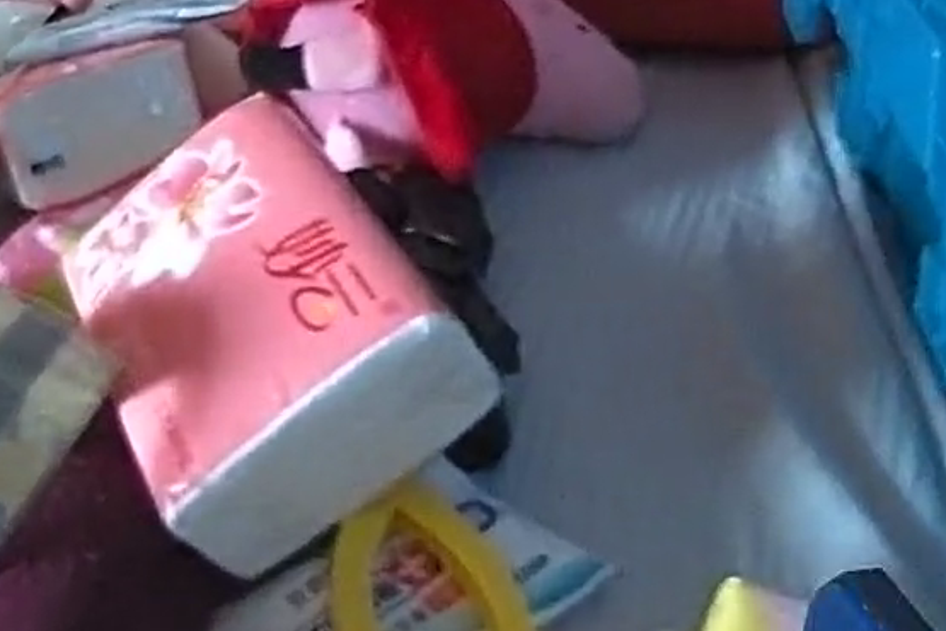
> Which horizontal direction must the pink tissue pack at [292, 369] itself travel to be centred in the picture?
right
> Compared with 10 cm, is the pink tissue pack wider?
nope
